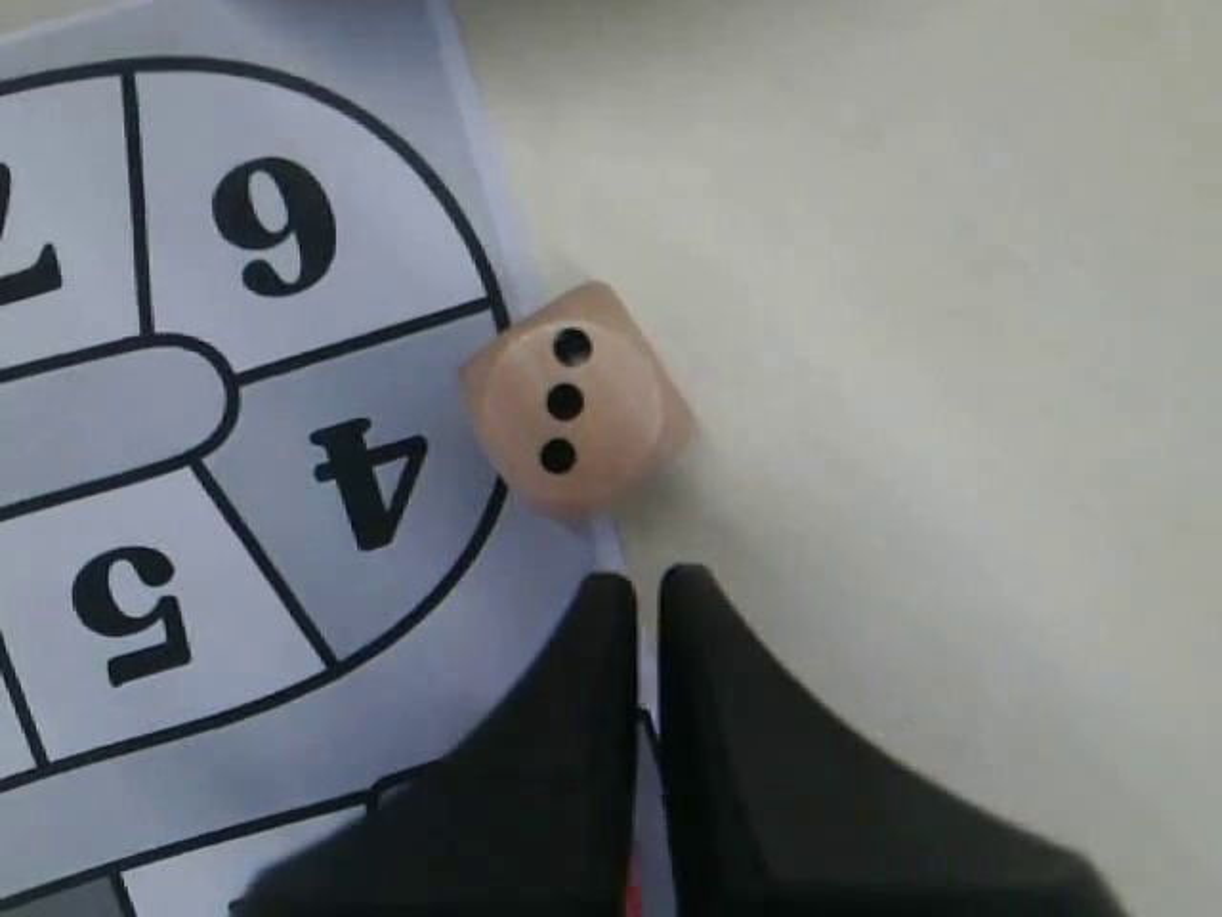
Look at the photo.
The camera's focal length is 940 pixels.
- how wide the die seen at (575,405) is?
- The die seen at (575,405) measures 2.9 centimetres across.
